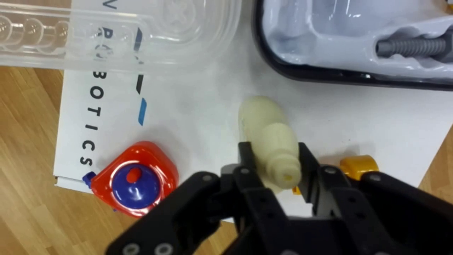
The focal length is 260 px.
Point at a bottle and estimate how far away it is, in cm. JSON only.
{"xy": [267, 135], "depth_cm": 15.3}
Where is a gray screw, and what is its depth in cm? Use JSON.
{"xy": [417, 46], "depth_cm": 15.5}
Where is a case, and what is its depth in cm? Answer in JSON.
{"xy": [339, 53], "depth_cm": 15.3}
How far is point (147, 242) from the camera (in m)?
0.08
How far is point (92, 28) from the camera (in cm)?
18.1
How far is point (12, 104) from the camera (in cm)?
30.2
